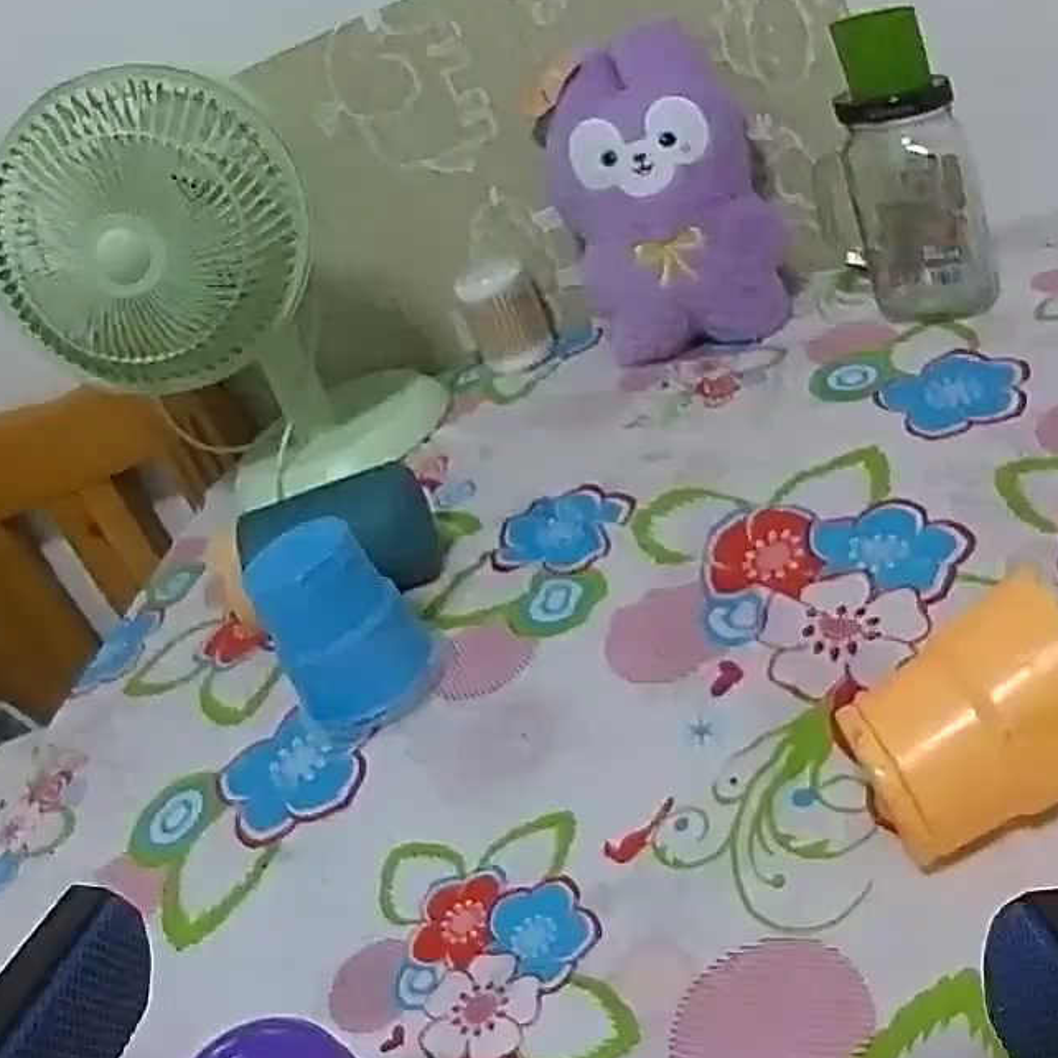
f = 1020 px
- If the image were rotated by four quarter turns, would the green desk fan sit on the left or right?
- Left
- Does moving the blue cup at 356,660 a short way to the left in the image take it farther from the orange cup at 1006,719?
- Yes
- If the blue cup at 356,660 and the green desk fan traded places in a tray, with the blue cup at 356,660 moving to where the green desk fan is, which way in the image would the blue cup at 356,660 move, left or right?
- Left
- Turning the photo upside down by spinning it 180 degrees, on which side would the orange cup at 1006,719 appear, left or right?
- Left
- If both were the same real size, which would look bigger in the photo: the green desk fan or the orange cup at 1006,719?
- The orange cup
